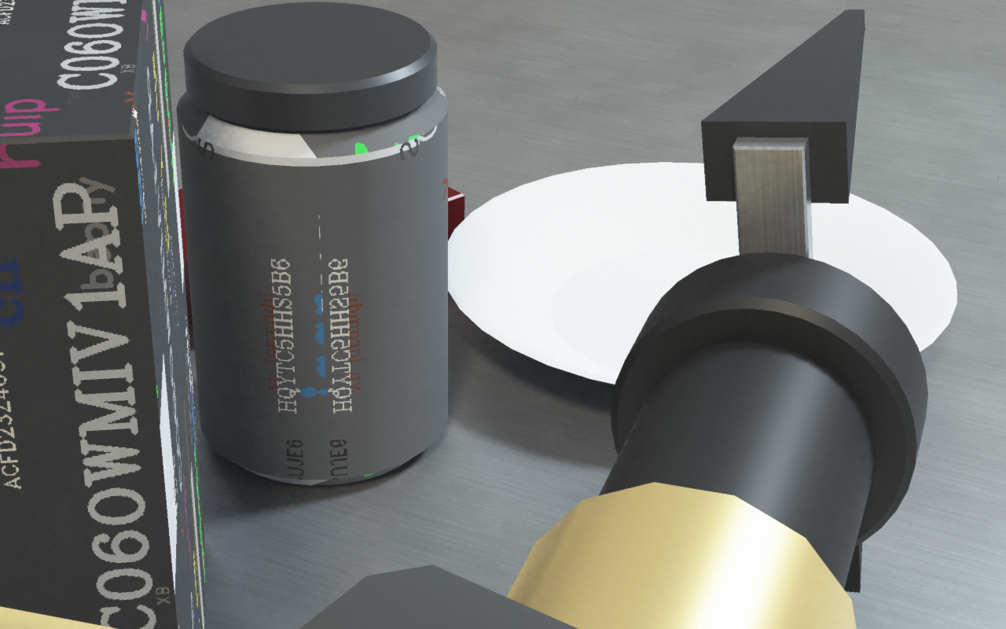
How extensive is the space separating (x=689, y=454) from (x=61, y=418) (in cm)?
12.1

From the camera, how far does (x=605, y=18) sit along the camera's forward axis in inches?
37.83

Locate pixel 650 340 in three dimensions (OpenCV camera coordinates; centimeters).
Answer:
(2.9, 0.5, 35.8)

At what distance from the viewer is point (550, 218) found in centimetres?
70.6

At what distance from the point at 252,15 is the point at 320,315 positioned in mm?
97

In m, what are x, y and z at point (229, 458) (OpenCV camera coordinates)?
(-0.086, 0.045, 0.569)

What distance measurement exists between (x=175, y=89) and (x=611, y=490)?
59.1 cm

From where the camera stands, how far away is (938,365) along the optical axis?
641mm

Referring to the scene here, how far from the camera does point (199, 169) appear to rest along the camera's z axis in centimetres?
52.7

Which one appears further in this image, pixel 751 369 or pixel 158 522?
pixel 158 522

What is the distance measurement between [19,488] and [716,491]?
0.138 meters

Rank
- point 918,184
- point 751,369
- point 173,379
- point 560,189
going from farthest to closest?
point 918,184, point 560,189, point 173,379, point 751,369

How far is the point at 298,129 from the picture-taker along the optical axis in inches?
20.02

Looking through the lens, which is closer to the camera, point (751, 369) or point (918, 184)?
point (751, 369)

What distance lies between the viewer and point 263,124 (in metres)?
0.509

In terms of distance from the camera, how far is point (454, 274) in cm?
64.7

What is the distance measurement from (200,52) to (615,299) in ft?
0.685

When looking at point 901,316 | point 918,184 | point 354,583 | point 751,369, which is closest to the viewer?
point 751,369

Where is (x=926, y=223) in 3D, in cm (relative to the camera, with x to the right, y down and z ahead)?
(17.4, -3.7, 74.4)

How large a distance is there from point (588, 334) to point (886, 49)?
35.3cm

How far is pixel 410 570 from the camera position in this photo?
0.263 m

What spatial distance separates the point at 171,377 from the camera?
40.2 centimetres

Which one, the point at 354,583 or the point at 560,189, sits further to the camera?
the point at 560,189
